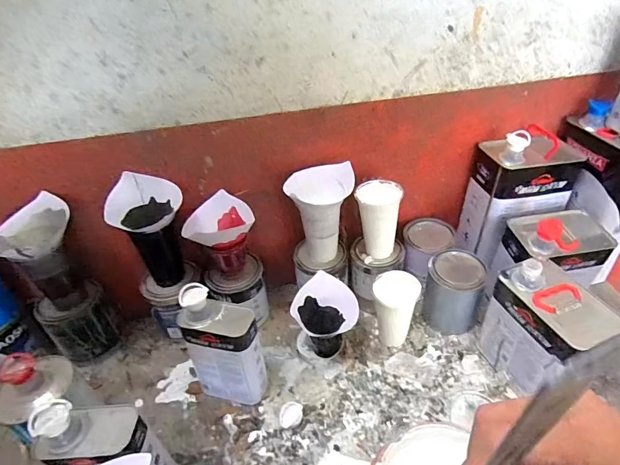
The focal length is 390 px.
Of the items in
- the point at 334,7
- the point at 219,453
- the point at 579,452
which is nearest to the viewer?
the point at 579,452

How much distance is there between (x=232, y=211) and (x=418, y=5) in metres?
0.45

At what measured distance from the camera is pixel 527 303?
1.893 ft

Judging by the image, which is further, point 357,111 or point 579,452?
point 357,111

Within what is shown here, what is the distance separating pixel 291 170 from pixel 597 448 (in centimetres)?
62.0

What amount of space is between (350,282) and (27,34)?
25.02 inches

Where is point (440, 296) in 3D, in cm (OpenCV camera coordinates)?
(24.9, 12.1, 73.4)

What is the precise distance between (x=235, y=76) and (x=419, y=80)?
1.000ft

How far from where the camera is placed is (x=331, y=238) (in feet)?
2.41

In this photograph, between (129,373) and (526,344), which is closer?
(526,344)

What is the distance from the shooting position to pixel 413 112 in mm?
691

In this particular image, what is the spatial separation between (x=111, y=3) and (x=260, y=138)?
26.9 cm

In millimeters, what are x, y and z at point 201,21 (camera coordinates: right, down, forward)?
(-148, -289, 549)

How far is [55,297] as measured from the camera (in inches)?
27.49

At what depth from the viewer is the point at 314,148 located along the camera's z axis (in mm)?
709

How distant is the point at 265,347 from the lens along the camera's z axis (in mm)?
772

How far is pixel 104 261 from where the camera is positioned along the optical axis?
0.77 metres

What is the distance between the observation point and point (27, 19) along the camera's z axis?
1.670ft

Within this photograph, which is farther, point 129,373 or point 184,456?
point 129,373

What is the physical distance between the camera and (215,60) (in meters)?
0.58

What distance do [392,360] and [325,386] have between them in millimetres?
133

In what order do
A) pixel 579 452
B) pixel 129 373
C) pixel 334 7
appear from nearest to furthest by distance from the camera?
pixel 579 452, pixel 334 7, pixel 129 373

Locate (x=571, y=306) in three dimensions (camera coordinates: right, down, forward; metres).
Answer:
(0.391, 0.111, 0.566)
